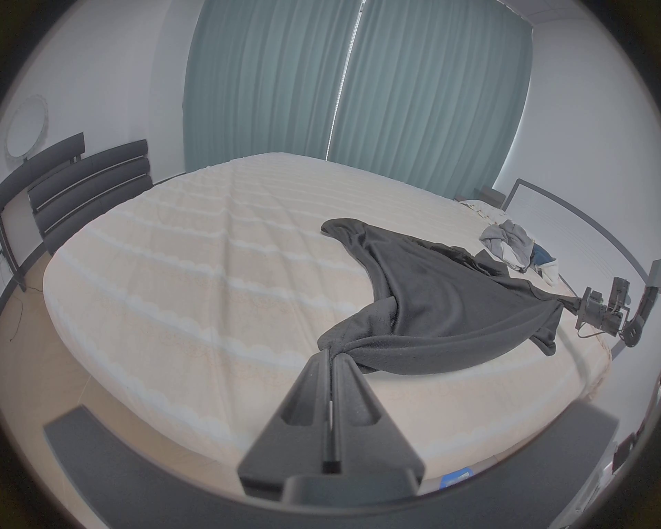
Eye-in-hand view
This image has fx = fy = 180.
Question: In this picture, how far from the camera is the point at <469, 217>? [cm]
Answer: It's 88 centimetres away.

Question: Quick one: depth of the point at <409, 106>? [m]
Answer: Approximately 1.10 metres.

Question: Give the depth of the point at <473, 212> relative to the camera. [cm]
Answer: The point at <473, 212> sits about 107 centimetres away.

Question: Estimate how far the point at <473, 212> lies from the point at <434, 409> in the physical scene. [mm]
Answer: Roughly 1454 millimetres in a straight line.

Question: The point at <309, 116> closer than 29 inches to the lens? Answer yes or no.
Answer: no

